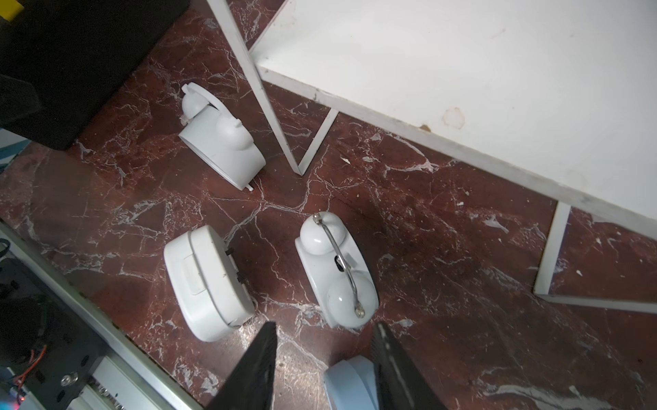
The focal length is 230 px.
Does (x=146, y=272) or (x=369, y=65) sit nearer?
(x=369, y=65)

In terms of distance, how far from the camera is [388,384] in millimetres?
76

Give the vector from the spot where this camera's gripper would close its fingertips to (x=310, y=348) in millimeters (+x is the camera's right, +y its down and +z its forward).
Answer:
(-13, 92, 146)

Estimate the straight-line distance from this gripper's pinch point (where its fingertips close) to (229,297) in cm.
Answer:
11.8

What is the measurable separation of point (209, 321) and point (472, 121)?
0.215 meters

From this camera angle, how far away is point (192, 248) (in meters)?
0.193

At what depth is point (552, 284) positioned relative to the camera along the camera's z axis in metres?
0.233

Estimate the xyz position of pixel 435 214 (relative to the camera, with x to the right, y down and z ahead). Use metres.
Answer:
(0.130, 0.013, 0.266)

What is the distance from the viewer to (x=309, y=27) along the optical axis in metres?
0.149

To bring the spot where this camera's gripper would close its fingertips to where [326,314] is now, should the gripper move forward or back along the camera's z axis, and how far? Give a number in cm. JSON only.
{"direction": "forward", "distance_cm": 8.0}

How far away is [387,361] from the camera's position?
0.074 m

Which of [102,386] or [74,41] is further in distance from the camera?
[74,41]

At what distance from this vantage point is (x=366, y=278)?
0.564ft

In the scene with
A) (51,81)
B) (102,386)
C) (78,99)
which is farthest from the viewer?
(78,99)

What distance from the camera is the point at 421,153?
0.950 feet

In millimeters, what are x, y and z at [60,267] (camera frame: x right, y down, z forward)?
(-343, 79, 301)

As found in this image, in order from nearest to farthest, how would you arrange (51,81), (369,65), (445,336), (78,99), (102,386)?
(369,65), (445,336), (102,386), (51,81), (78,99)

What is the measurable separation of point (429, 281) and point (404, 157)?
13.9 cm

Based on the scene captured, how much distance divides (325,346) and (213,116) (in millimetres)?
246

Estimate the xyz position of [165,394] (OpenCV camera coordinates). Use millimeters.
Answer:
(-166, 190, 244)

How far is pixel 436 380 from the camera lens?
22.1 cm

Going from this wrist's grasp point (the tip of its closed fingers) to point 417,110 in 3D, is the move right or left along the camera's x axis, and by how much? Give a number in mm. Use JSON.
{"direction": "right", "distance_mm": 50}

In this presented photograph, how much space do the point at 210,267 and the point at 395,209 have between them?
0.200 m

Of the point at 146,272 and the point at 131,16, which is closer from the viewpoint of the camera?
the point at 146,272

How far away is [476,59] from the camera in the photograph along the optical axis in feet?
0.418

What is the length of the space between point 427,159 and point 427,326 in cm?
17.7

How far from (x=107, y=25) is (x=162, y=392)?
1.493ft
